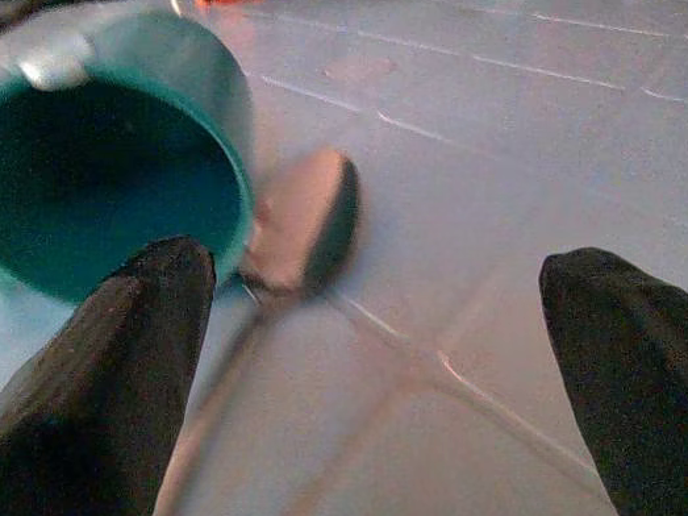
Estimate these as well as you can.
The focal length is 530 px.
Input: Tell me the distance between the camera and the surface at (x=382, y=511). No need to be exact. Say it as you would aloud.
Output: twelve centimetres
Input: Locate the spoon with one point. If something is missing from the image, reply "not visible".
Output: (x=287, y=246)
